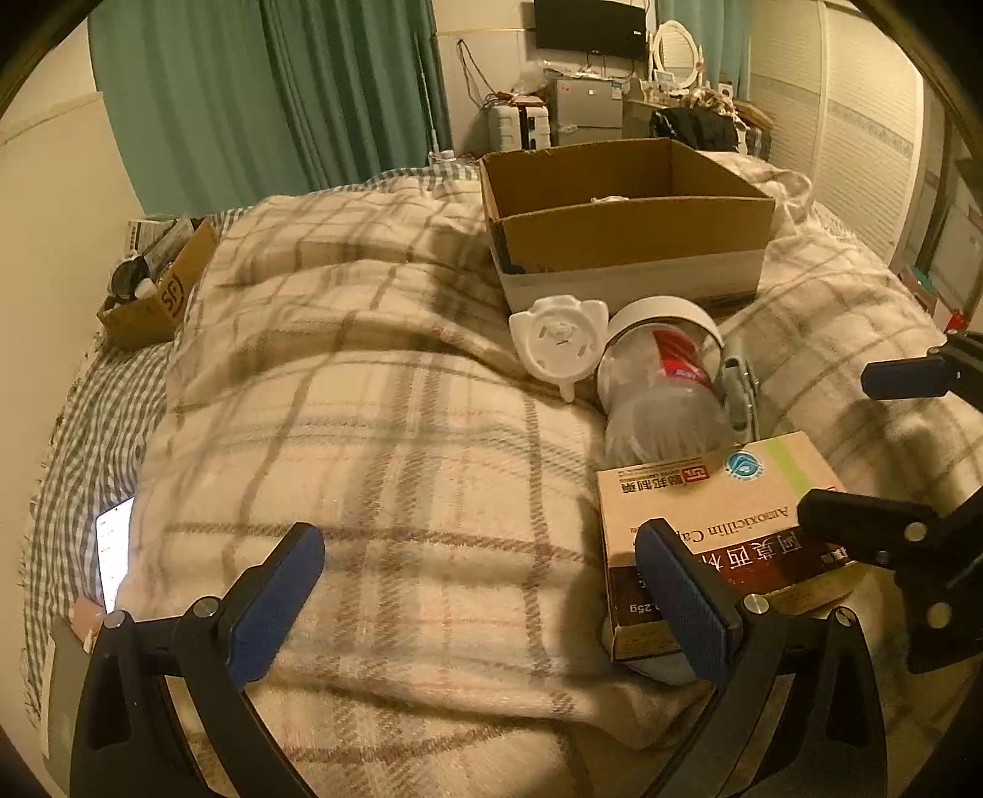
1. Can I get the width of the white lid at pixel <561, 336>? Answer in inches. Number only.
1.7
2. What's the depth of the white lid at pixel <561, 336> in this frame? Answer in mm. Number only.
182
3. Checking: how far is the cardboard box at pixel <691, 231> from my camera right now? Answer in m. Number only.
0.200
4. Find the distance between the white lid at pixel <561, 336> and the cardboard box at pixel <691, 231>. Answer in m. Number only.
0.134
